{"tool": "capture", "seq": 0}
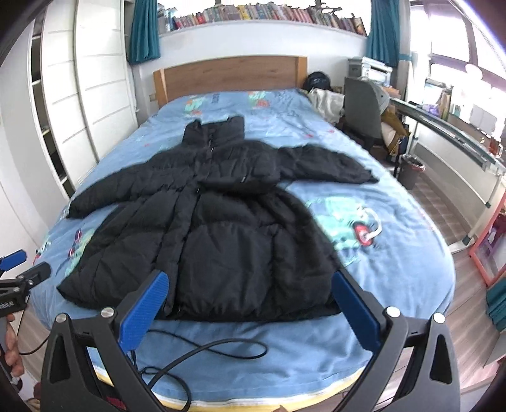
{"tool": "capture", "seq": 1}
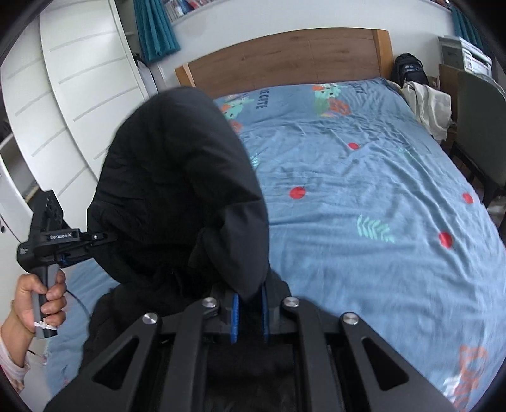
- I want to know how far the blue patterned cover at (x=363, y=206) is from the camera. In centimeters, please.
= 36.7
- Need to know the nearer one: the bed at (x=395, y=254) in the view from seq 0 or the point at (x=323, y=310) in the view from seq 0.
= point at (x=323, y=310) in the view from seq 0
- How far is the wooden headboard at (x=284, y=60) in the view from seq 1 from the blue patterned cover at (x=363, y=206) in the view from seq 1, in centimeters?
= 110.9
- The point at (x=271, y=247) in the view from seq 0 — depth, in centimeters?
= 33.5
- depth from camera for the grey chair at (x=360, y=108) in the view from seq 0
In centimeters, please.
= 111.9
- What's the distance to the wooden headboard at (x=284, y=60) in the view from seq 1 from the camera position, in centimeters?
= 93.9
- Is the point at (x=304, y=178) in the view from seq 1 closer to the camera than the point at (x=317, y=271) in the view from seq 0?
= nope
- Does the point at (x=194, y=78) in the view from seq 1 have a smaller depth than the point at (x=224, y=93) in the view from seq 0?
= yep
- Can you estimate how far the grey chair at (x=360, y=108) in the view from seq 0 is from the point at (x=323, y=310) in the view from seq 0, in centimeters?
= 145.1
